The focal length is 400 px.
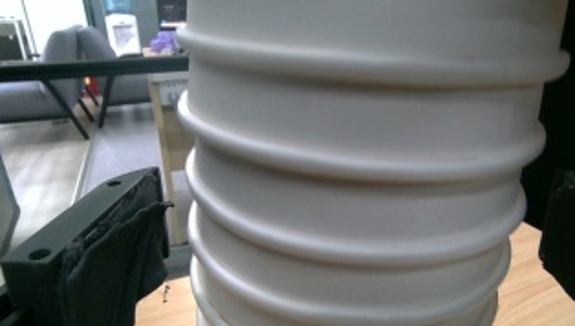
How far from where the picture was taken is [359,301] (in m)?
0.061

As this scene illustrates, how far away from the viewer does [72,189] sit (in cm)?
223.1

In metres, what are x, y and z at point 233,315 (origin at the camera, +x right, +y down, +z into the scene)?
(-0.010, 0.028, 0.072)

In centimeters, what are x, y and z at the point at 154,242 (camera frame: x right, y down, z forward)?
(-2.9, 1.7, 8.7)

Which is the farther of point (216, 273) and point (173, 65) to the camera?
point (173, 65)

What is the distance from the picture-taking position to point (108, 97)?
10.758 ft

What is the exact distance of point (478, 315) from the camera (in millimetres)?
71

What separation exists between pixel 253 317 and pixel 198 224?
0.020 meters

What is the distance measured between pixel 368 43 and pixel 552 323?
43.1cm

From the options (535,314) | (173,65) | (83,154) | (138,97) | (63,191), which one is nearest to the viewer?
(535,314)

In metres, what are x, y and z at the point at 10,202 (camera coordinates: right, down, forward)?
(-1.182, 0.170, 1.760)

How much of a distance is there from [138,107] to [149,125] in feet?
2.123

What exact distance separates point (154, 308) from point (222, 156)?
391 mm

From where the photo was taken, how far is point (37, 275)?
0.061m

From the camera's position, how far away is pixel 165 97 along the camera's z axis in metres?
1.477

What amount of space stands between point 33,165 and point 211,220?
294.6 centimetres

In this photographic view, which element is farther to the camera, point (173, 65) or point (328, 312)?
point (173, 65)

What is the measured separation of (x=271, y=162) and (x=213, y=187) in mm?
16

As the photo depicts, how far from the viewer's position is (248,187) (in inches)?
2.41

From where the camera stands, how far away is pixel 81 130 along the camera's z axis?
3.042 metres

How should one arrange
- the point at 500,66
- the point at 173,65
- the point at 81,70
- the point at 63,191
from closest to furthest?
1. the point at 500,66
2. the point at 81,70
3. the point at 173,65
4. the point at 63,191

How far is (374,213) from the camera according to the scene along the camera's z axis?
0.056m

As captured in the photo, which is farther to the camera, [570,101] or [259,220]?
[570,101]
